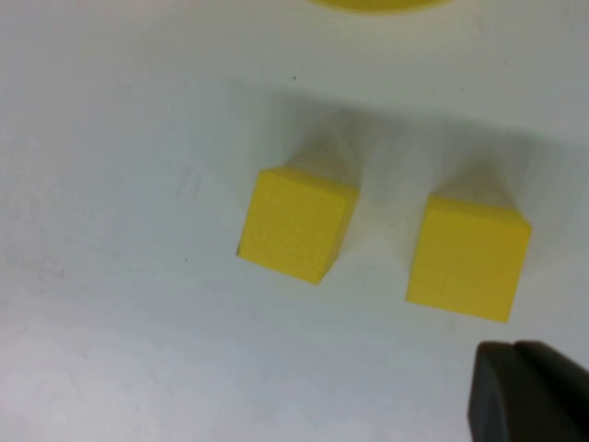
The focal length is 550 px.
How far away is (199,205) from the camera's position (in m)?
0.253

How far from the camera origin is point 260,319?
0.257m

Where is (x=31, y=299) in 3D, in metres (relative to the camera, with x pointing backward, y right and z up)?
(-0.281, -0.128, -0.036)

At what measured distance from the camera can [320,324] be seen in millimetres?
252

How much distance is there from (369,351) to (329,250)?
0.069 meters

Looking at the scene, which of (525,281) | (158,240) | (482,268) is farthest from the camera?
(158,240)

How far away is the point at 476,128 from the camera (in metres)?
0.222

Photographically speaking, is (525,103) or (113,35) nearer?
(525,103)

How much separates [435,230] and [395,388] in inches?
3.53

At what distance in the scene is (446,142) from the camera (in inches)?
8.87

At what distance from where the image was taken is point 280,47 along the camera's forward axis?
232mm

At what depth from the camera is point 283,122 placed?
23.7 centimetres

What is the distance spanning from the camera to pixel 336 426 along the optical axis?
260 mm

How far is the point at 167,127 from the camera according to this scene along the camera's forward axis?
9.79 inches

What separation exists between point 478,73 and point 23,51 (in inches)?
7.88

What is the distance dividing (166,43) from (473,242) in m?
0.152

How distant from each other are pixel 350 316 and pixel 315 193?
73 mm

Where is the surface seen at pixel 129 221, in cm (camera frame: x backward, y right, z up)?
(-26.1, -7.4, 0.3)

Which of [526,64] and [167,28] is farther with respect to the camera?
[167,28]

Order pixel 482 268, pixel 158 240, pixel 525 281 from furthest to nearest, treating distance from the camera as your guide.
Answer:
pixel 158 240, pixel 525 281, pixel 482 268

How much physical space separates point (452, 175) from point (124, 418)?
7.83 inches

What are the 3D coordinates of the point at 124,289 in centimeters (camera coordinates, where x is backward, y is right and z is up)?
(-26.9, -7.8, -3.0)

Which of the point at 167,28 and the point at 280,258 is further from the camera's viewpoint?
the point at 167,28
